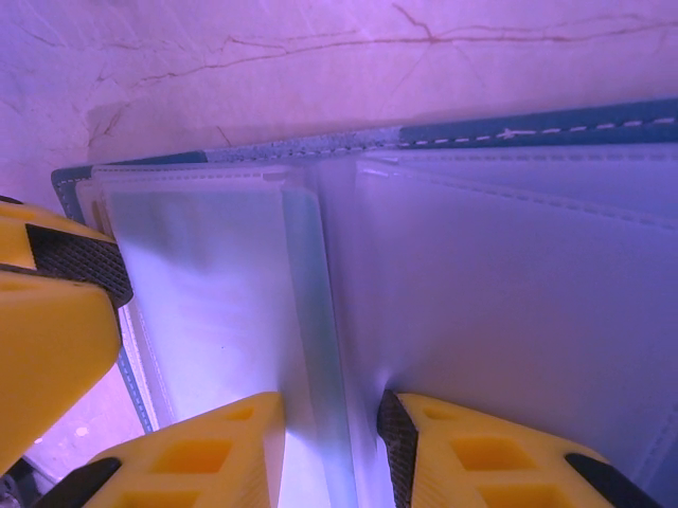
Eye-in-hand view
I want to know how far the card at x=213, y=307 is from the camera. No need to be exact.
93 mm
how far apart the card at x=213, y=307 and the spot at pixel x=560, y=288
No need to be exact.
69 mm
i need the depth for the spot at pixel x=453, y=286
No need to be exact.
69 mm
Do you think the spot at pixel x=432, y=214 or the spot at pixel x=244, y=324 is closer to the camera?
the spot at pixel x=432, y=214
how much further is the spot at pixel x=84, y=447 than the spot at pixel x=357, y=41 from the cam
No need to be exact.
132 mm
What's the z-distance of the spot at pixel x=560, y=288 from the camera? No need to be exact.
63 mm
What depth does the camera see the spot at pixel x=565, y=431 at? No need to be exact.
72 mm
